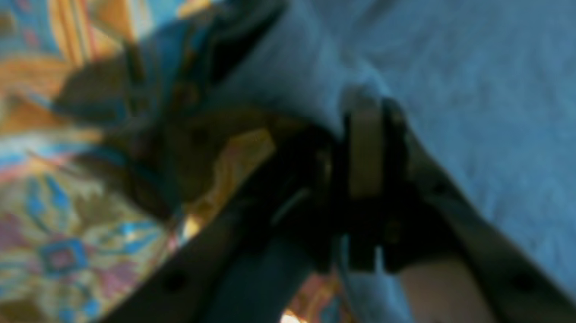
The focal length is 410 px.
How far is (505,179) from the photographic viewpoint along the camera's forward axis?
10.81 inches

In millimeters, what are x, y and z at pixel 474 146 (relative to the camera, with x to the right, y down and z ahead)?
(124, -10, 259)

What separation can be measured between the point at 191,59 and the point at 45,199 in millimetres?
78

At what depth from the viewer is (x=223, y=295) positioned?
67 millimetres

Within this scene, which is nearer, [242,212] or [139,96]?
[242,212]

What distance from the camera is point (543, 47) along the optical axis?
278 millimetres

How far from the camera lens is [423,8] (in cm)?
23.4

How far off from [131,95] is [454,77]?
7.17 inches

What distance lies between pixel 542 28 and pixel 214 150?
9.93 inches

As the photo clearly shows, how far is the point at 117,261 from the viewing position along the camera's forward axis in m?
0.183

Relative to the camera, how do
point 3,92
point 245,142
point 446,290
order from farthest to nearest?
point 245,142, point 3,92, point 446,290

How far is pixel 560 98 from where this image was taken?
290 millimetres

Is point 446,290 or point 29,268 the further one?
point 29,268

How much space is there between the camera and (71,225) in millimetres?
176

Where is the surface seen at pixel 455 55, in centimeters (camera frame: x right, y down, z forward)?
(10.6, -6.7, 24.7)

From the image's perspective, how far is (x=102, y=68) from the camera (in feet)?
0.580

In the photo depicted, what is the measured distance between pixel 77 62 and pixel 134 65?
0.019 m

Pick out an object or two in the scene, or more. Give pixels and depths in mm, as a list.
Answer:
- table [1, 26]: 165 mm
- t-shirt [511, 64]: 266 mm
